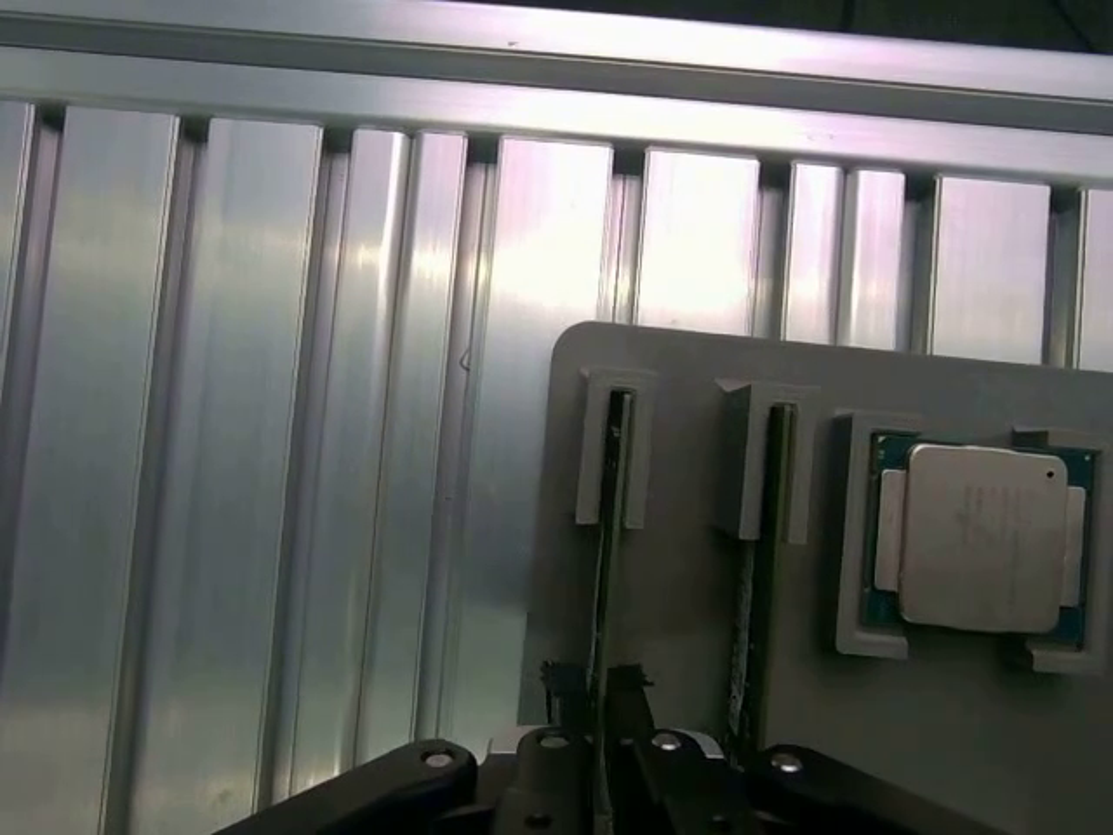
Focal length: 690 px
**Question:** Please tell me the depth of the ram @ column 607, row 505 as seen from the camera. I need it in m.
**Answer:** 0.152

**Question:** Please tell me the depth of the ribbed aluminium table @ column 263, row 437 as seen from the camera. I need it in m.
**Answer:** 0.183

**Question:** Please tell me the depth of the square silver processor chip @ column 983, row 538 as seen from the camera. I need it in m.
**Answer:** 0.159

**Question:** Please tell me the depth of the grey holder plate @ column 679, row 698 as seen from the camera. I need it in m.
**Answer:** 0.170

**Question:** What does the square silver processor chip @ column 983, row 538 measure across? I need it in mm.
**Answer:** 39

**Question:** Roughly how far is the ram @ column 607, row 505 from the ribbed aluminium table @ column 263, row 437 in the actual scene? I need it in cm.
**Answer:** 9.6

